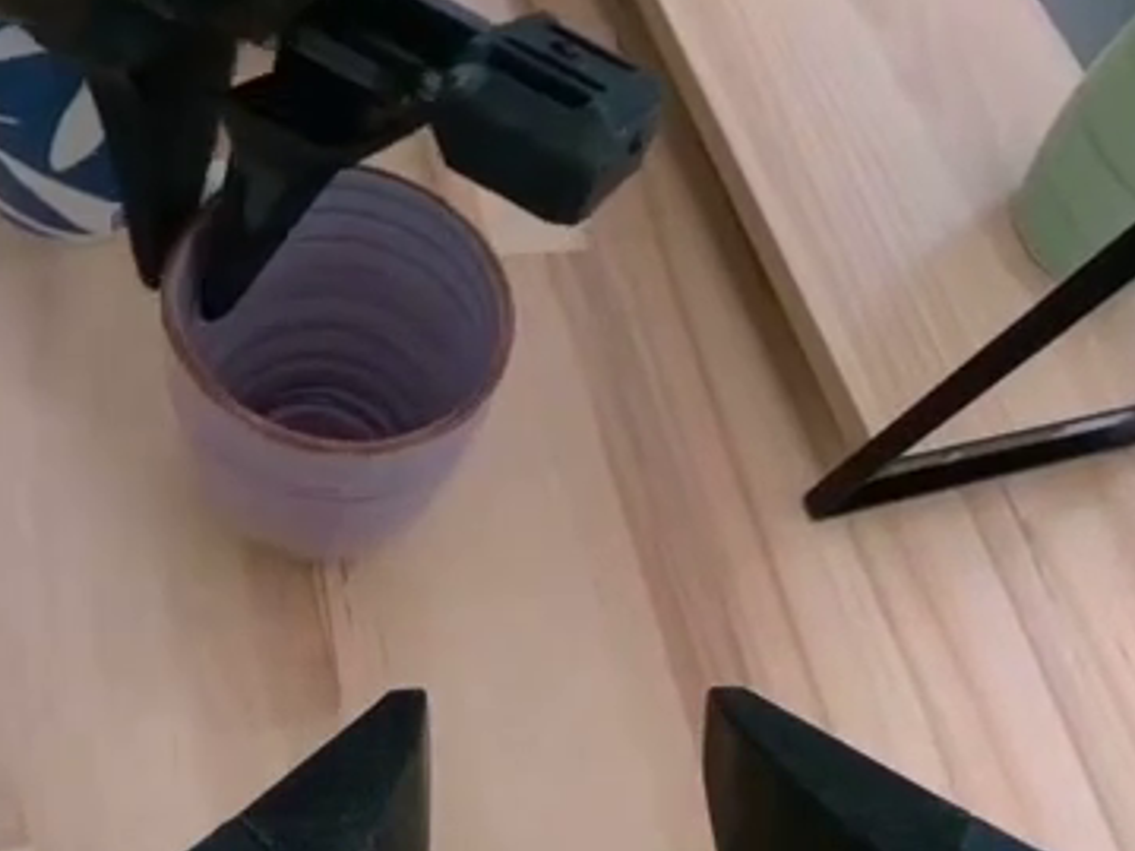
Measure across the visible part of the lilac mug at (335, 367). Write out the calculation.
Real span ≈ 8.8 cm
Opposite edges: (182, 424), (509, 305)
Span in pixels = √((509 − 182)² + (424 − 305)²) = 348 px
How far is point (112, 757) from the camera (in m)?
0.295
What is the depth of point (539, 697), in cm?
33.2
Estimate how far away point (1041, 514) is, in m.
0.410
